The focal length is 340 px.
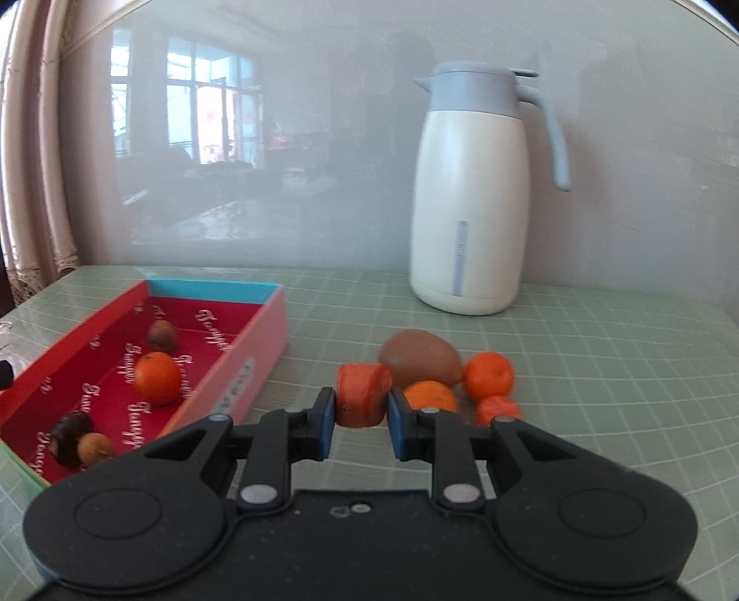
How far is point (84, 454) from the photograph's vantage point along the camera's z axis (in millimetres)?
151

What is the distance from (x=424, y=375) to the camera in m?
0.222

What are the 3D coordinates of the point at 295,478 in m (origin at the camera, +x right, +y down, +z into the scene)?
(-0.039, 0.097, 0.185)

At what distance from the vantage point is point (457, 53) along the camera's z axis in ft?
1.096

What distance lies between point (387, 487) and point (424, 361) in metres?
0.086

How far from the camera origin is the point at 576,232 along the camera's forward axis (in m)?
0.404

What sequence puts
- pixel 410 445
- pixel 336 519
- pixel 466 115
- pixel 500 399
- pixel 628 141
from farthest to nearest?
1. pixel 628 141
2. pixel 466 115
3. pixel 500 399
4. pixel 410 445
5. pixel 336 519

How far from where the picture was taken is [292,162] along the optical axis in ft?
1.466

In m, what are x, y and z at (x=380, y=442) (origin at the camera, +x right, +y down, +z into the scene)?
(0.012, 0.082, 0.210)

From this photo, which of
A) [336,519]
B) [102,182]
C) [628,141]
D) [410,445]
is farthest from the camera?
[102,182]

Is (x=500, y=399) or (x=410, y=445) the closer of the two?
(x=410, y=445)

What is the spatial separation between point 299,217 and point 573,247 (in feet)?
1.302

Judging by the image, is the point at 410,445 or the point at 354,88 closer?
the point at 410,445

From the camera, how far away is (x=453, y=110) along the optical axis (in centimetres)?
28.0

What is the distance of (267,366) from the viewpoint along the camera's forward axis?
26.4 centimetres

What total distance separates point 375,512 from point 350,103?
463mm

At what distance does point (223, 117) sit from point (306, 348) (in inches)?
15.20

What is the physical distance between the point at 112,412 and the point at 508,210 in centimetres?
39.6

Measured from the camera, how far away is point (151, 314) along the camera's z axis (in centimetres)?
32.1

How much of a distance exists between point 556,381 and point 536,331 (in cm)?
8.2

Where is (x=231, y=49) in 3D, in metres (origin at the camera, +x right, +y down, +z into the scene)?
(-0.196, -0.396, 0.375)

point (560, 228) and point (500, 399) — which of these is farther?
point (560, 228)

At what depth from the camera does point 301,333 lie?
32.9 cm
